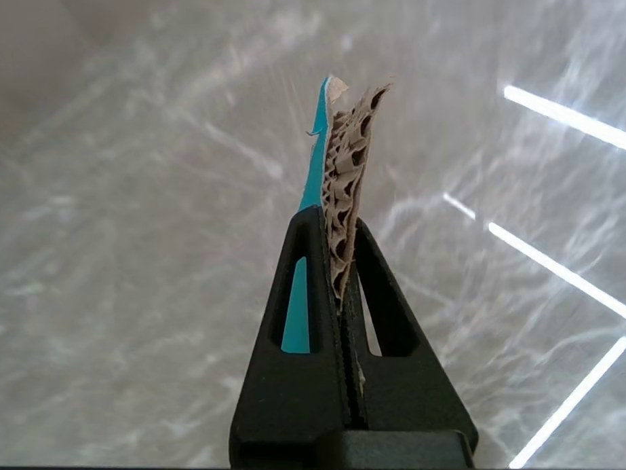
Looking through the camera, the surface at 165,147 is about 33.6 centimeters away.
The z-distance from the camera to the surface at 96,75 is 35.5 centimeters.
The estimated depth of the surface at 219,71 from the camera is 36.8 centimeters.
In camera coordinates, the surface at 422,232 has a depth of 23.5 centimeters.
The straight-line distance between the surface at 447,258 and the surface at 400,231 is 2.9 centimeters.
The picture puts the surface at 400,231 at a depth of 23.9 centimeters.
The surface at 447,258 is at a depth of 22.4 centimeters.
